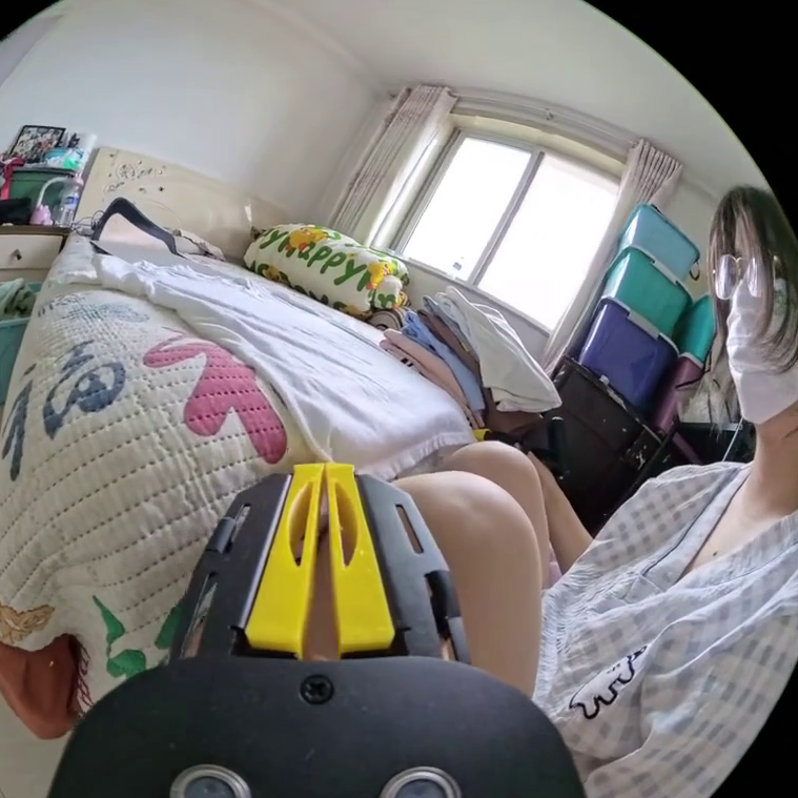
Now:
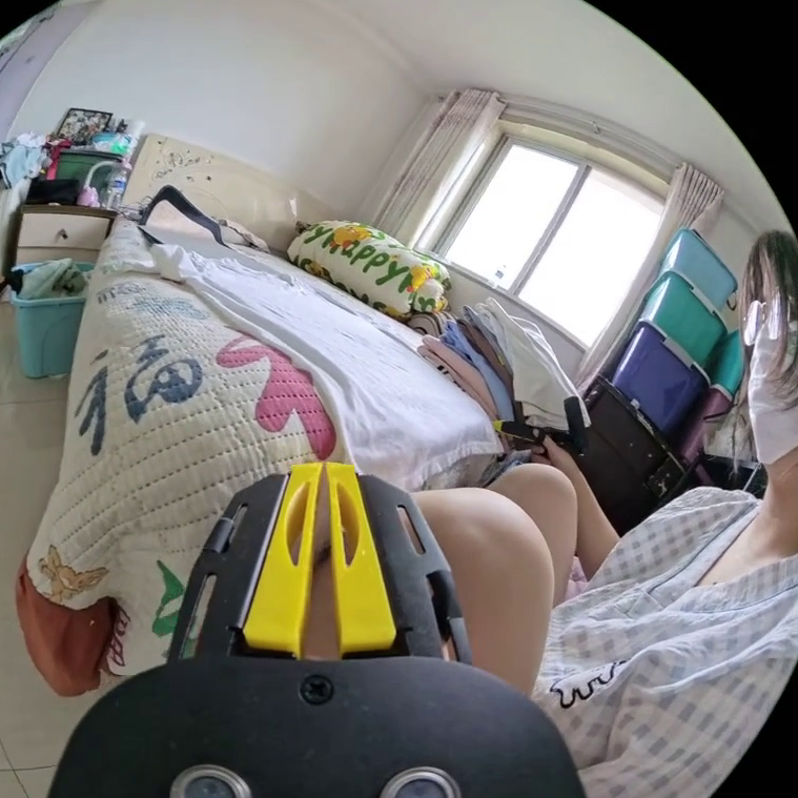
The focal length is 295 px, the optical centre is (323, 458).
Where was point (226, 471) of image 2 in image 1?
[151, 487]
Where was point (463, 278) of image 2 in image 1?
[421, 272]
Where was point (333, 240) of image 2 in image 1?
[289, 243]
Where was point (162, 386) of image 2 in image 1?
[81, 395]
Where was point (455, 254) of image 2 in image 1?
[412, 250]
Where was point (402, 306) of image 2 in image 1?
[362, 304]
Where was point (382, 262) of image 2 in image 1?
[339, 262]
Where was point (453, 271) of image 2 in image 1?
[411, 266]
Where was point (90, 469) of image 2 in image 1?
[11, 496]
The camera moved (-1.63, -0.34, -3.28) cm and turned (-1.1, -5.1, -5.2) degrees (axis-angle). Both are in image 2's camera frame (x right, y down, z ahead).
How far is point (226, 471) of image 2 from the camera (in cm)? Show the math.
In image 1: (151, 487)
Lens distortion: too large to triangulate
Depth ≈ 17.4 cm
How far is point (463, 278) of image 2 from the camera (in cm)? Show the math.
In image 1: (421, 272)
Lens distortion: too large to triangulate
Depth ≈ 188.3 cm
